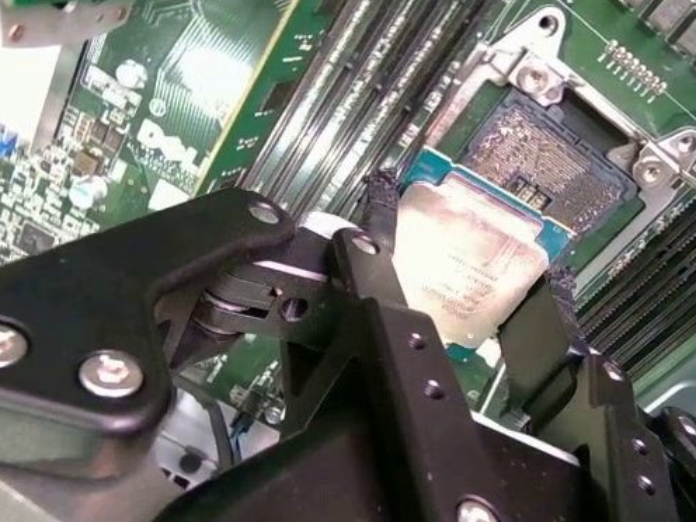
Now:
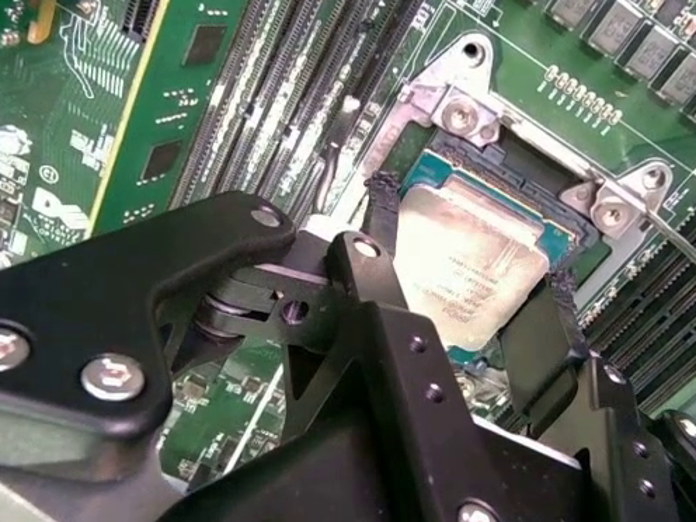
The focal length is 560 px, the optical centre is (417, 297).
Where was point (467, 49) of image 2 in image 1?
[543, 21]
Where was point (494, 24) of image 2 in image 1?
[568, 1]
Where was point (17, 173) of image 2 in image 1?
[128, 105]
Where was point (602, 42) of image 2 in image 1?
[659, 21]
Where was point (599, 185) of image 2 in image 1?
[642, 146]
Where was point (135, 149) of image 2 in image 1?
[260, 83]
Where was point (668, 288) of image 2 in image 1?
[690, 242]
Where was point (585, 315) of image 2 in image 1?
[617, 263]
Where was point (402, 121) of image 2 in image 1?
[479, 80]
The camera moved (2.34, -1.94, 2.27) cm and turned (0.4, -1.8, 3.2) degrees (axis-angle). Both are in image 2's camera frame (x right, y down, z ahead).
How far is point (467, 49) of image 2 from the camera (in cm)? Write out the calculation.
Match in image 1: (543, 21)
Lens distortion: small
With the camera's turn undone = (543, 21) rotated by (-0.4, 1.8, -3.2) degrees = (546, 17)
Shift in x = 546 − 467 = 79 px
Pixels from centre = 546 − 417 = 129 px
Depth = (focal length × move right − pixels from centre × move ahead) ÷ shift = (560 × 2.34 − 129 × 2.27) ÷ 79 = (1310.4 − 292.83) ÷ 79 = 1017.57 ÷ 79 = 12.9 cm
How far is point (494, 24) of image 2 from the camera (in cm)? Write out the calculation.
Match in image 1: (568, 1)
Lens distortion: small
With the camera's turn undone = (568, 1) rotated by (-0.4, 1.8, -3.2) degrees = (570, -5)
Shift in x = 570 − 494 = 76 px
Pixels from centre = 570 − 417 = 153 px
Depth = (focal length × move right − pixels from centre × move ahead) ÷ shift = (560 × 2.34 − 153 × 2.27) ÷ 76 = (1310.4 − 347.31) ÷ 76 = 963.09 ÷ 76 = 12.7 cm
